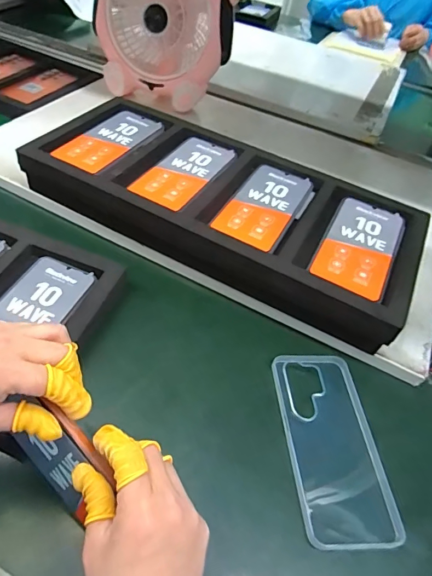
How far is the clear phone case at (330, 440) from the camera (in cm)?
37.6
